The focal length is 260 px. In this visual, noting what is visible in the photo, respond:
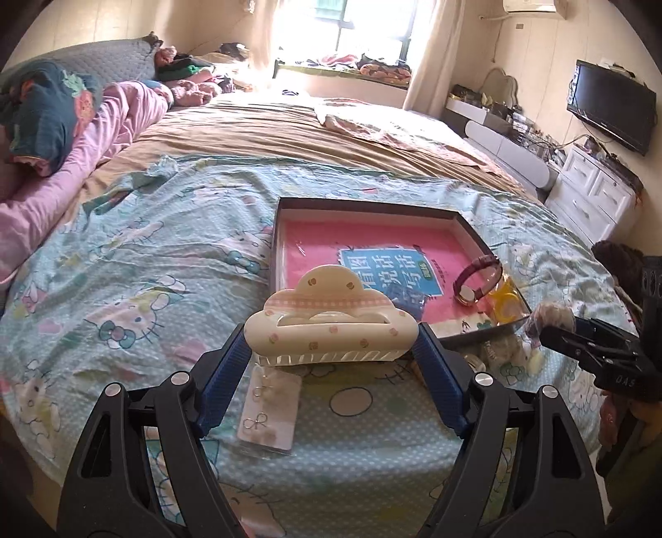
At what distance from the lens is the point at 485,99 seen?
198.5 cm

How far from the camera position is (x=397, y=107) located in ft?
7.917

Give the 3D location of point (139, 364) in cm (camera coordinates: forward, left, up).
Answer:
(16.7, 17.0, -9.0)

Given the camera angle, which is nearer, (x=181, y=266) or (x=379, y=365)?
(x=379, y=365)

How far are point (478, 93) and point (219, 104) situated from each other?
9.099 ft

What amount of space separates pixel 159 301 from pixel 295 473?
0.212 m

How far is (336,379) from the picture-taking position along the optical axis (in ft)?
0.671

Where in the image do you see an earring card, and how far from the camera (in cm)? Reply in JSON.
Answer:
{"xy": [271, 408], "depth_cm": 16.5}

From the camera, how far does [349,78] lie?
2237mm

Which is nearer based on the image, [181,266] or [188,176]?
[181,266]

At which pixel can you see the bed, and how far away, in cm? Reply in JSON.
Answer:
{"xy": [124, 290], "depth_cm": 22.7}

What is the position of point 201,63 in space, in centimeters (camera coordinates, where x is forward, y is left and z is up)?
(134.6, 101.2, 157.4)

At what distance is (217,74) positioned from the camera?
1.411m

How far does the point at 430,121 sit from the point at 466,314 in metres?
1.673

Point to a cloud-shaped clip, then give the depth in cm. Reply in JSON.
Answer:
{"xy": [330, 323], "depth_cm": 10.2}

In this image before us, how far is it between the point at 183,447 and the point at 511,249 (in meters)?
0.539

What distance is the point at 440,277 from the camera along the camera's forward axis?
0.320 meters

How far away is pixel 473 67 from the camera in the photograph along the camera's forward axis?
1920 mm

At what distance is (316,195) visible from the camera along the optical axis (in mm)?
441

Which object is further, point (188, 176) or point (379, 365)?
point (188, 176)
